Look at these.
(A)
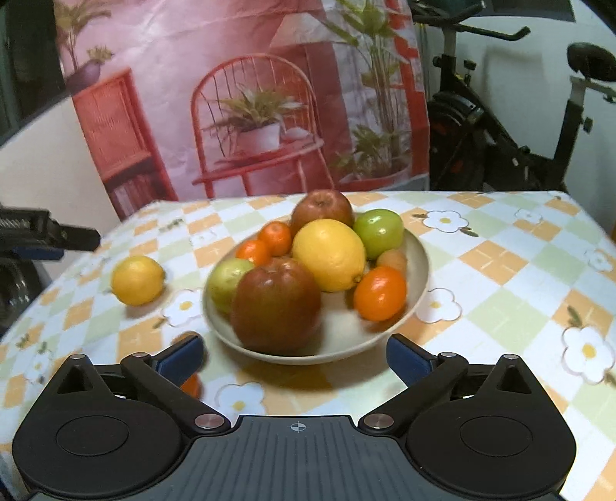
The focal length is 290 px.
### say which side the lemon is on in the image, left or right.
left

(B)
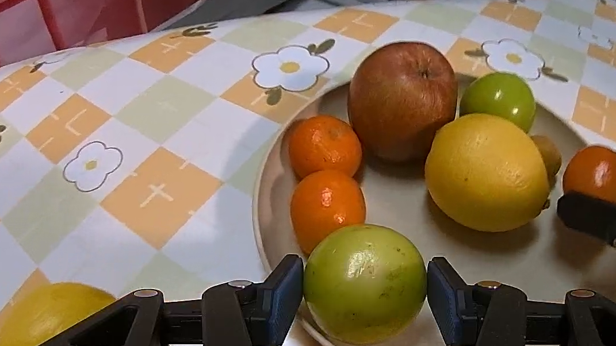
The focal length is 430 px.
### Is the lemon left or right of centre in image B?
right

